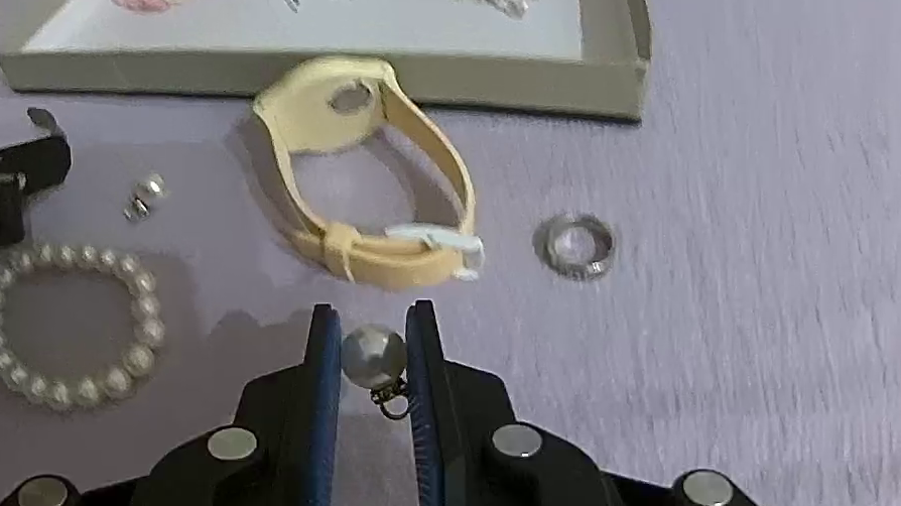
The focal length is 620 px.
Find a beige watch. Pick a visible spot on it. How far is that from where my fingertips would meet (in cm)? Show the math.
Where the fingertips would meet: at (379, 338), depth ≈ 12.9 cm
Beige watch: at (327, 106), depth ≈ 20.3 cm
Ahead = object depth - fingertip depth = 20.3 - 12.9 = 7.4 cm
Right of the fingertips ≈ -1.6 cm
Down from the fingertips ≈ -5.6 cm
Distance = sqrt(ahead^2 + right^2 + down^2) = sqrt(7.4^2 + (-1.6)^2 + (-5.6)^2) = 9.4 cm
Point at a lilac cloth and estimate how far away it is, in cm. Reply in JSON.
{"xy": [892, 206], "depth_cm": 17.1}
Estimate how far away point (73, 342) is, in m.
0.18
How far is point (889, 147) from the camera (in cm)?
19.0
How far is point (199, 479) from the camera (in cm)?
6.7
